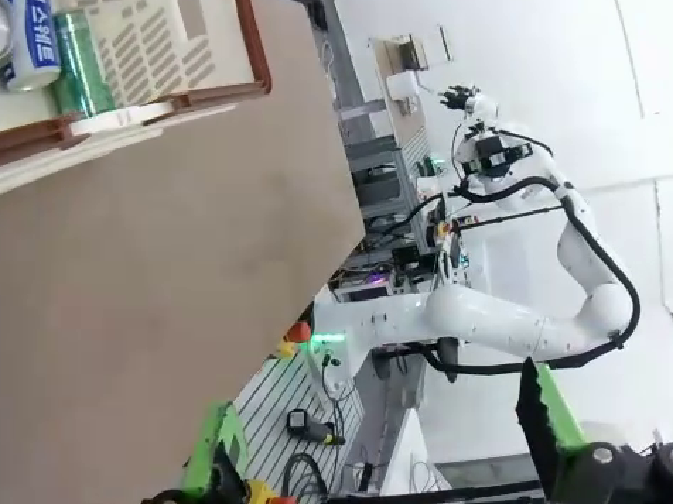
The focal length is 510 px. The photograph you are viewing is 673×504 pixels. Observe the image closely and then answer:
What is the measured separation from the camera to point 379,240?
10.179ft

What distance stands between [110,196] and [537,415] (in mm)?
487

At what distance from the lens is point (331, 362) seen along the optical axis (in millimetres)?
1182

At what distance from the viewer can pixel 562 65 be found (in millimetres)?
3778

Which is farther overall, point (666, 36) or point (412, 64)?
point (666, 36)

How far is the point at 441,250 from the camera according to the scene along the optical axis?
304.8cm

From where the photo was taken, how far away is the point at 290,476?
3.202ft

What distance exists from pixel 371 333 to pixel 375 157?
2.039m

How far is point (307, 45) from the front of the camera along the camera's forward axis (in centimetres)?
113.3

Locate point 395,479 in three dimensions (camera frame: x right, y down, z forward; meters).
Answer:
(0.156, 0.614, 1.281)

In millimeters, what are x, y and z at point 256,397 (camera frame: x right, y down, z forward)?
(-153, 275, 936)

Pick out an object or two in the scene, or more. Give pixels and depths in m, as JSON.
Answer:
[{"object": "basket", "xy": [112, 123], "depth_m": 0.249}, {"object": "blue can", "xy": [30, 6], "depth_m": 0.346}]

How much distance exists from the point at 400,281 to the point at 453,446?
4.905 feet

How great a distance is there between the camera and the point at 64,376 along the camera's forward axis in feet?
1.315

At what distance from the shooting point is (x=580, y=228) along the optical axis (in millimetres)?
998

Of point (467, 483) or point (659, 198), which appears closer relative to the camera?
point (467, 483)

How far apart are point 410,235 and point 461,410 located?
1.963 m

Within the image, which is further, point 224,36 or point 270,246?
point 270,246
